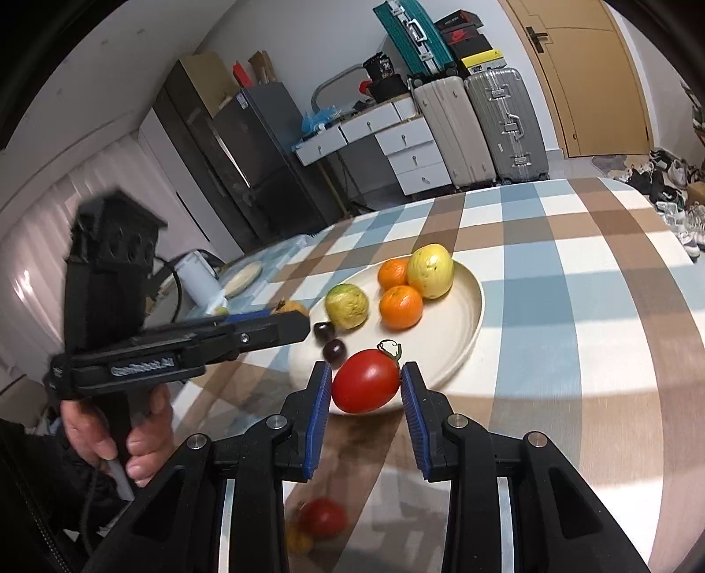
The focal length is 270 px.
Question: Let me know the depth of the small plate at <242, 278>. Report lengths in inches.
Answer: 37.9 in.

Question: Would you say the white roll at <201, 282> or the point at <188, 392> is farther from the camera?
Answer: The white roll at <201, 282>.

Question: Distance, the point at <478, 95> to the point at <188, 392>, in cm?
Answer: 173.4 cm.

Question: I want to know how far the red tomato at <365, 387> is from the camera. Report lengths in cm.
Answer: 11.6 cm.

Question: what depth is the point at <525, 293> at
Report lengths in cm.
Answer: 21.8 cm.

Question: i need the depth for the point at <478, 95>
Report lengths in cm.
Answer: 105.4 cm.

